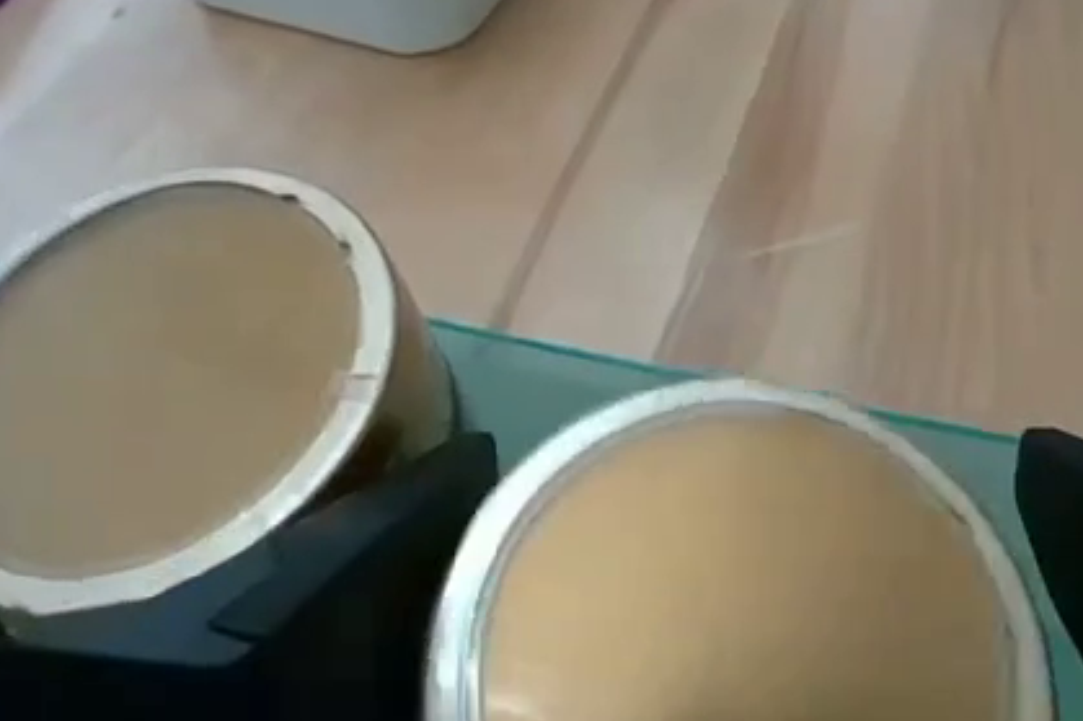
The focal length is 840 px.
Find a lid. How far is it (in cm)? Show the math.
Pixel: (740, 613)
Endpoints: (450, 582), (1018, 579)
Size in the image = sqrt((1018 - 450)^2 + (582 - 579)^2) = 568 px
True size: about 5.4 cm
Depth = focal length * true size / size in the image = 840 * 5.4 / 568 = 8.0 cm
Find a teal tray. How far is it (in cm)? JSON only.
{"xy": [533, 383], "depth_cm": 22.4}
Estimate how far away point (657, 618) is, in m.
0.076
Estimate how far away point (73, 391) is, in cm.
9.7
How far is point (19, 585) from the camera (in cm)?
8.6
